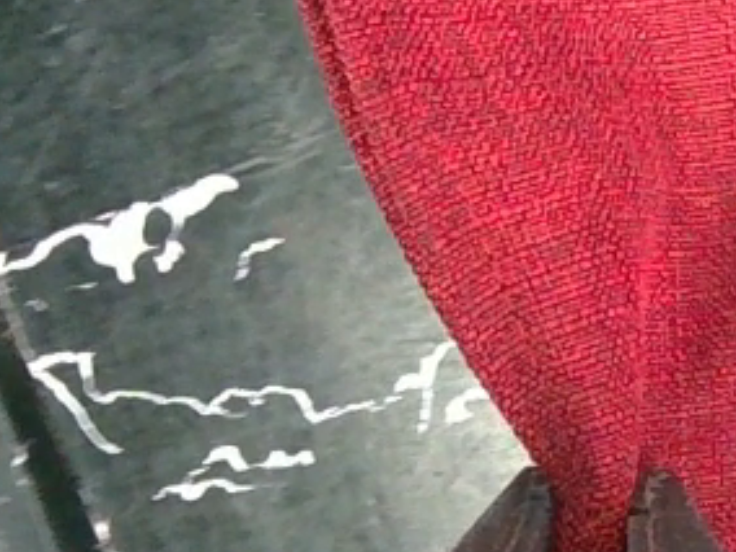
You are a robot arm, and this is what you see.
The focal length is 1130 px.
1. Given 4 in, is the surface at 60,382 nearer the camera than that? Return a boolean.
false
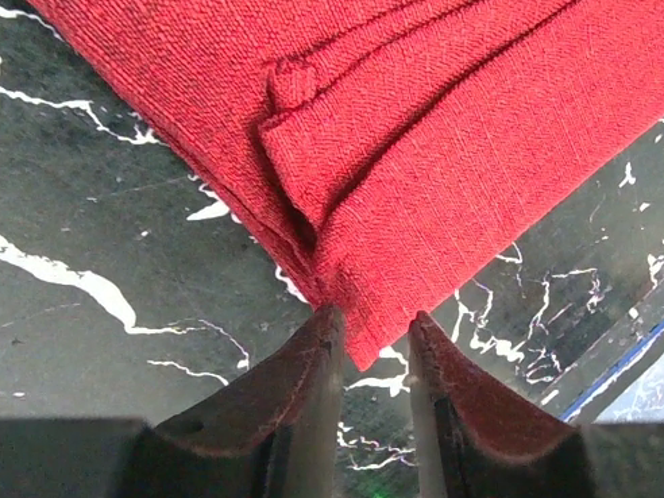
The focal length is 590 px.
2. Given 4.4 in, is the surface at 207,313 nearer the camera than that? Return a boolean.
false
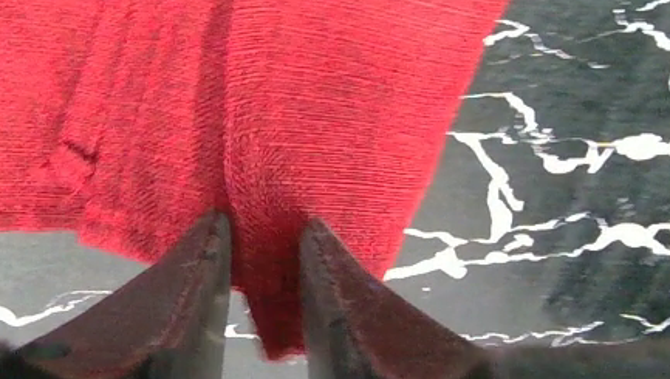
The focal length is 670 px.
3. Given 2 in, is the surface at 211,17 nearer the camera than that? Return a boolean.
false
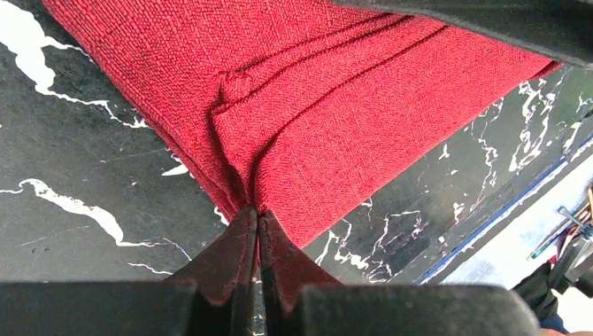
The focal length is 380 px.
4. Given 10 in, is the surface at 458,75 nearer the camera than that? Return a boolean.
true
